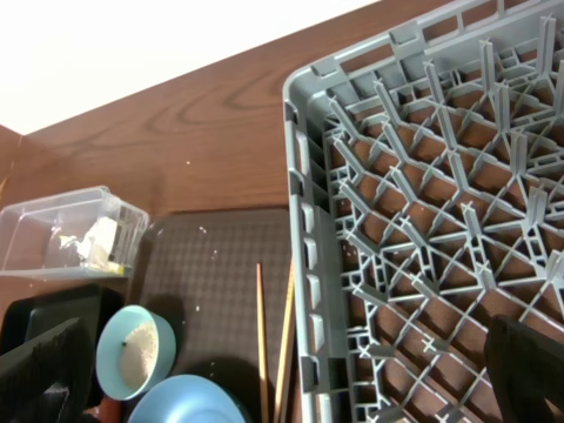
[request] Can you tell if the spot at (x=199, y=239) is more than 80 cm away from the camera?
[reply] nope
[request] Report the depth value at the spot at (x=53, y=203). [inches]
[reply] 27.1 in
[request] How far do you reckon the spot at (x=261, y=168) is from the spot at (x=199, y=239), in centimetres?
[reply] 14.2 cm
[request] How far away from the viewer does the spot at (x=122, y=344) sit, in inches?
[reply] 22.1 in
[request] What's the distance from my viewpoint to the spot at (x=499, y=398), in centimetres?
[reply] 8.6 cm
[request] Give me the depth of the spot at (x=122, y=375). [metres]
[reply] 0.543 m
